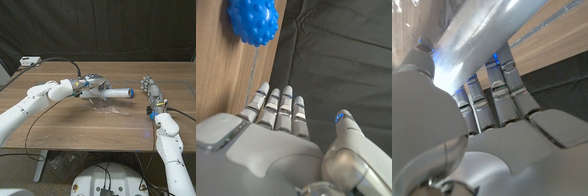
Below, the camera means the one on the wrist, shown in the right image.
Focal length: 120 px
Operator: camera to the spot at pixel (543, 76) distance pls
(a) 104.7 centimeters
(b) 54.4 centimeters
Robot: b
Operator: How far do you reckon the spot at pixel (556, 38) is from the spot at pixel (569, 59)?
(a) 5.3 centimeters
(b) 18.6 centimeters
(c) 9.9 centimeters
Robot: b
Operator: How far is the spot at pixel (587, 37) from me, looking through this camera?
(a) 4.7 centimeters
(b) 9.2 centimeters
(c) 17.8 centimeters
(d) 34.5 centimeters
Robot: d
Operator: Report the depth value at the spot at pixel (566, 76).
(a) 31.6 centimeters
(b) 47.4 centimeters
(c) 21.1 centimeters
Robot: b
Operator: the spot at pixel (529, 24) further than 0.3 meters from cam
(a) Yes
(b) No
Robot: b
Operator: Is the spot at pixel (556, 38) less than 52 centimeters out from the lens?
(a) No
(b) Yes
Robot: b
